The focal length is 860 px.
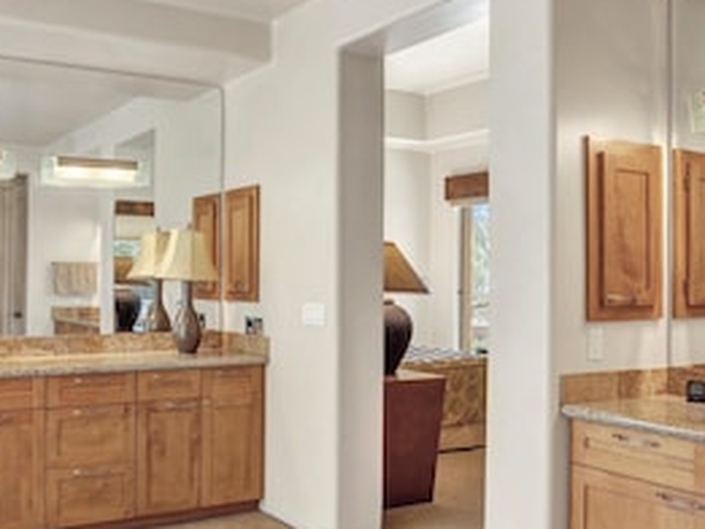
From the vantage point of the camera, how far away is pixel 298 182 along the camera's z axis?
183 inches

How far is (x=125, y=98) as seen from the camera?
5162mm

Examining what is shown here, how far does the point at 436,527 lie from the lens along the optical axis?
466cm

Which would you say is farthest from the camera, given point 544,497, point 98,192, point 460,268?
point 460,268

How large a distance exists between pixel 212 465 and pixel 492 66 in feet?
8.80

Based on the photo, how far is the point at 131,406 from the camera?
4494 millimetres

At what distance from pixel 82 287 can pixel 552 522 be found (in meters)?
3.14

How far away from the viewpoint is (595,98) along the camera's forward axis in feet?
10.7

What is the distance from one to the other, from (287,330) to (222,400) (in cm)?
56

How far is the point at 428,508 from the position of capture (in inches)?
198

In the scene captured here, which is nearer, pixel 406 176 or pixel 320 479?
pixel 320 479

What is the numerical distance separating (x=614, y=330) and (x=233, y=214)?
264cm

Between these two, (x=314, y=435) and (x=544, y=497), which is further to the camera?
(x=314, y=435)

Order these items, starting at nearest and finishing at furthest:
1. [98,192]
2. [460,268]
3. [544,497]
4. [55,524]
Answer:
[544,497], [55,524], [98,192], [460,268]

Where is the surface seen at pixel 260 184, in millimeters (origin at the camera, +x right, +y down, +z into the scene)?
(-542, -457, 4973)

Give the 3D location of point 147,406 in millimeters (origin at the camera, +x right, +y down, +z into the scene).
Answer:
(-1116, 771, 4545)

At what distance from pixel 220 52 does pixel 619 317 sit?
2.64 meters

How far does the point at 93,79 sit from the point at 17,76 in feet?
1.36

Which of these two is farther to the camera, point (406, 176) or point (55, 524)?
point (406, 176)

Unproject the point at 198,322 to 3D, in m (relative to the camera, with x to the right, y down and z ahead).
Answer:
(-0.92, 0.35, 5.02)

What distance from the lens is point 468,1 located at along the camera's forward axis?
3.64 m

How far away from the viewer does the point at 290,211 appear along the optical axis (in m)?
4.71

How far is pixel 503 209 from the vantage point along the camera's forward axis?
3.30 m
